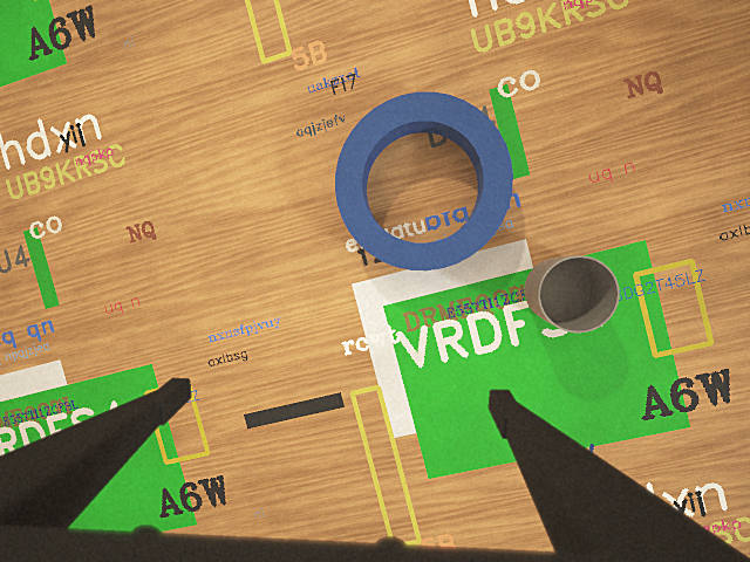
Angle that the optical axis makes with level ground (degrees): 83
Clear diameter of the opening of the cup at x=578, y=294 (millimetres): 43
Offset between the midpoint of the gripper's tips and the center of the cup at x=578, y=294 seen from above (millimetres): 123
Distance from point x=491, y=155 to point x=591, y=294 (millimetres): 114
